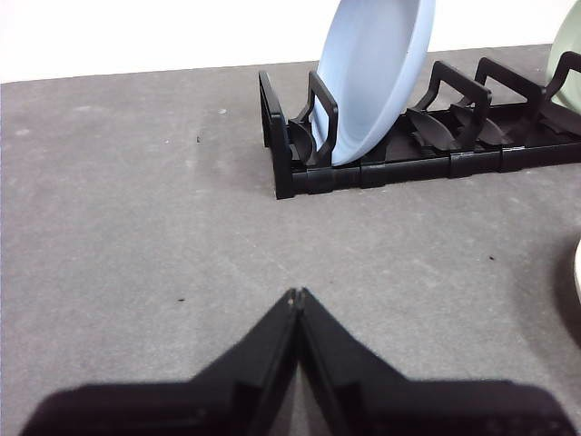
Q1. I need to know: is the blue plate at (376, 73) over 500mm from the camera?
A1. no

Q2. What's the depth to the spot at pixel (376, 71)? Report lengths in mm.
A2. Around 346mm.

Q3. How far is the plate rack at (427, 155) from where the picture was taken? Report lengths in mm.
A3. 385mm or so.

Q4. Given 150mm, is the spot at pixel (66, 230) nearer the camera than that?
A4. no

